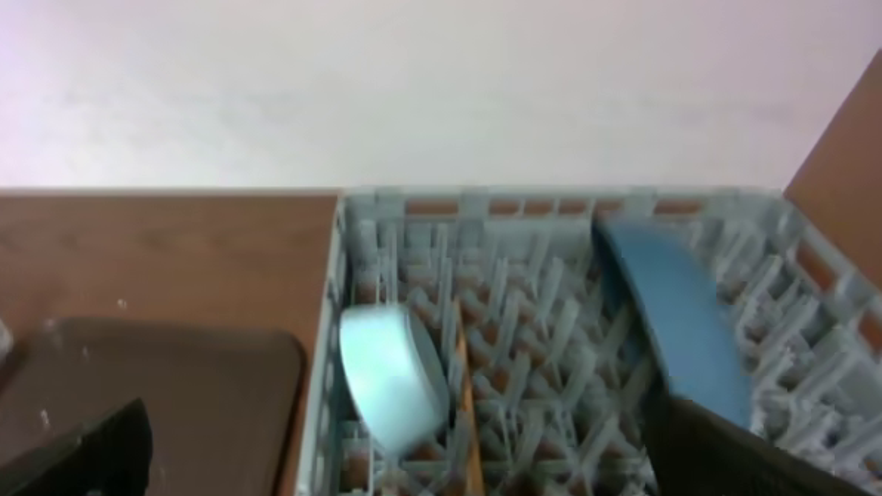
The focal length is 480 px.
Q: What's the spacing between the jaw tips and the cup? Roughly is fine.
A: around 25 cm
Q: I'm aiming for the chopstick: left or right from here?
A: right
